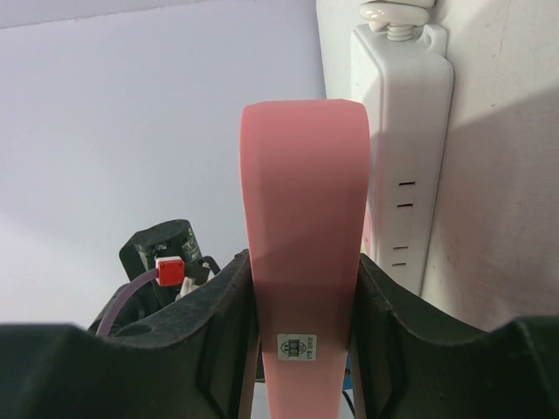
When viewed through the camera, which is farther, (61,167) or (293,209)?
(61,167)

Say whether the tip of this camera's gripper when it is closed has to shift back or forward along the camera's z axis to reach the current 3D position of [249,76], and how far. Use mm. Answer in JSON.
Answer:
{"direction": "forward", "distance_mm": 633}

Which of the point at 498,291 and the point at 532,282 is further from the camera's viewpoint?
the point at 498,291

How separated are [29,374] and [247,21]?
0.843 metres

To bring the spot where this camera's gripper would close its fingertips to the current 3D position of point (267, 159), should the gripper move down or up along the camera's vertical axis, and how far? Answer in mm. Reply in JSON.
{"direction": "up", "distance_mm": 30}

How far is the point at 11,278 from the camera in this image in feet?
2.745

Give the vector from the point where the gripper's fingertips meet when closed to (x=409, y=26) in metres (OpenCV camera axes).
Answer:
(0.044, -0.095, 0.005)

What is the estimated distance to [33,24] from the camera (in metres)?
0.795

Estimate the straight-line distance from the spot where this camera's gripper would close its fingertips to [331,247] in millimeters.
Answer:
43

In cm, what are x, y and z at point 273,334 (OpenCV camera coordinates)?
(-0.2, 4.3, 12.9)

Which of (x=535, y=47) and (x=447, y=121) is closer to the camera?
(x=535, y=47)

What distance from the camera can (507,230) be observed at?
117 mm

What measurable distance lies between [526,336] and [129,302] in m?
0.421

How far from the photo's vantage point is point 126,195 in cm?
81.0

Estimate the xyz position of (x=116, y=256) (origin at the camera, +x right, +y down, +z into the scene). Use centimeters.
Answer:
(-33.6, 9.7, 81.7)

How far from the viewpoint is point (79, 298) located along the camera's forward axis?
0.830 meters

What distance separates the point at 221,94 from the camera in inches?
31.00

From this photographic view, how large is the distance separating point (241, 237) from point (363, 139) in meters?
0.721

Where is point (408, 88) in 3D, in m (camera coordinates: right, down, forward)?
(0.050, -0.047, 0.143)

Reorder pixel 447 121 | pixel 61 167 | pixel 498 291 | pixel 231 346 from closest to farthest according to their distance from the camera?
pixel 231 346 < pixel 498 291 < pixel 447 121 < pixel 61 167

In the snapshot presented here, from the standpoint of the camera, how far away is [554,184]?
91 millimetres

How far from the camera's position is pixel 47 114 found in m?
0.805

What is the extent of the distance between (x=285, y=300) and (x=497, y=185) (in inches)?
3.15

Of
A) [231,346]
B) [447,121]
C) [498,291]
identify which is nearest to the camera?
[231,346]

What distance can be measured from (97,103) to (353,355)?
0.821 m

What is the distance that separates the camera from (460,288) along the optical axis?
161mm

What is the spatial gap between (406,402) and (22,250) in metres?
0.948
